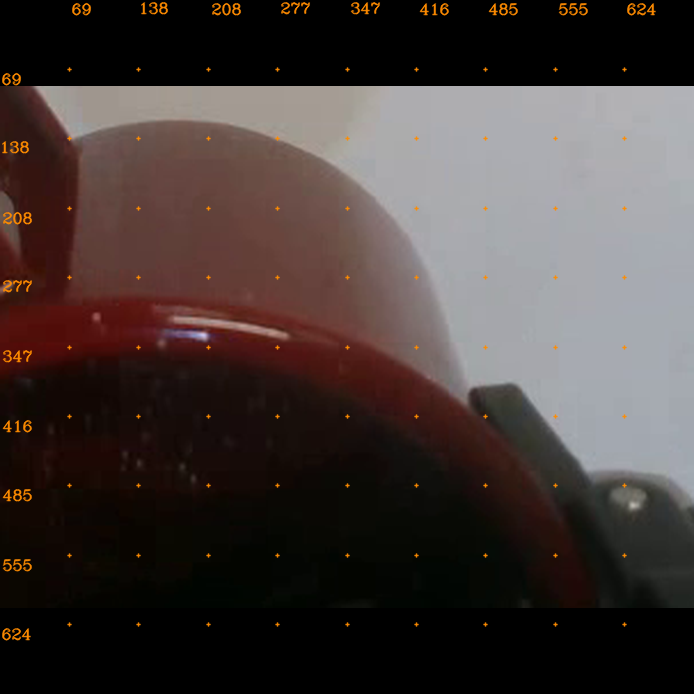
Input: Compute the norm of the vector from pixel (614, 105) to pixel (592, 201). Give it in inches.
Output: 1.0 inches
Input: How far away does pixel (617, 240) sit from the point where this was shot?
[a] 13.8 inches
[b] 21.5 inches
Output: a
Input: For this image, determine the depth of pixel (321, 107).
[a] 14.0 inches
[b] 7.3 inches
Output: a
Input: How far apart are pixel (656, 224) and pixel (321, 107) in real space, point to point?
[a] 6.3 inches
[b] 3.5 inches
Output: b
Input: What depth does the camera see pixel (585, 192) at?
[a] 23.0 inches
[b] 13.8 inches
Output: b
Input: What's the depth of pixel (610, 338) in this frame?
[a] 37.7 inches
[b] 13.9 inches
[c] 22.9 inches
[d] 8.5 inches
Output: b
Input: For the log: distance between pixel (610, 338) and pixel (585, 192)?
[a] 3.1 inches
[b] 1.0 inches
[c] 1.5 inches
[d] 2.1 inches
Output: c
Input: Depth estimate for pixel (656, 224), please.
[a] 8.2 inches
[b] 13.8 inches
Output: b
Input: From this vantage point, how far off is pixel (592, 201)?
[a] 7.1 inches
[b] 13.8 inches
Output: b
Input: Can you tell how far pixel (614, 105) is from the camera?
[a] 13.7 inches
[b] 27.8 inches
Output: a
